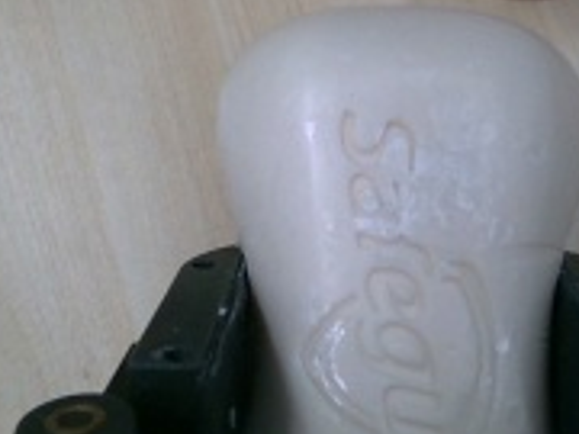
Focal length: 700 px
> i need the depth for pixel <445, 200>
7.4 centimetres
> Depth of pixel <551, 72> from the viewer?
7.9 centimetres
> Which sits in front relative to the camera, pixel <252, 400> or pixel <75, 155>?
pixel <252, 400>
